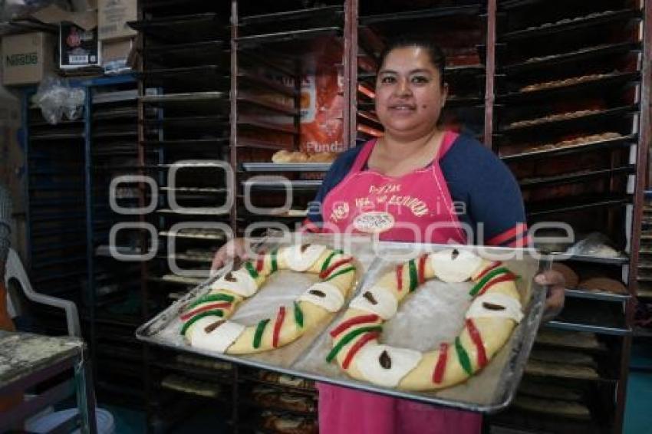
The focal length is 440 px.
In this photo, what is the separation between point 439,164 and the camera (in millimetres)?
1391

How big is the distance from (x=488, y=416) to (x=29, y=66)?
395 cm

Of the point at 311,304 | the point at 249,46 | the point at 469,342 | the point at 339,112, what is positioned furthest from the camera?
the point at 339,112

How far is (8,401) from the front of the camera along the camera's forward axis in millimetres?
1882

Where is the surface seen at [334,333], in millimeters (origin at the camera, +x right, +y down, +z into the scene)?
(21, 300, 1126)

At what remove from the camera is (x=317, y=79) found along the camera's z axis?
3.01m

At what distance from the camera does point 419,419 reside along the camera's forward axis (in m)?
1.29

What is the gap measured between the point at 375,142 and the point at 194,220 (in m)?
1.57

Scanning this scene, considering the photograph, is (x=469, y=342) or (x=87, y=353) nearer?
(x=469, y=342)

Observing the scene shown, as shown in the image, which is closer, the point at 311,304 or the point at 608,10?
the point at 311,304

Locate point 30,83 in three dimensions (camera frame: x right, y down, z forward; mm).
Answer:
(-2303, -1036, 3393)

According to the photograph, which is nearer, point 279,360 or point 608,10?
point 279,360

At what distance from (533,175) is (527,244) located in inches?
51.4

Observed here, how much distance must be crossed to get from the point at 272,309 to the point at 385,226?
0.45 meters

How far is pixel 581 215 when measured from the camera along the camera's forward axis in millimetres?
2430

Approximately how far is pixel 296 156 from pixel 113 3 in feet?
5.62

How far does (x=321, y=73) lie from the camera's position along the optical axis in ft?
9.78

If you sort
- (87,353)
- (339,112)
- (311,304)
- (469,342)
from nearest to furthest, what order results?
(469,342) → (311,304) → (87,353) → (339,112)

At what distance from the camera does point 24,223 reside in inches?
145

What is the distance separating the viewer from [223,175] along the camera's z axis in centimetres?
274

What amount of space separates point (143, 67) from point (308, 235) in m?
1.79

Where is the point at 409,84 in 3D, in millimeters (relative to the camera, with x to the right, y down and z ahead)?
(265, -418, 1375)

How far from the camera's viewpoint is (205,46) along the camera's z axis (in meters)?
2.40
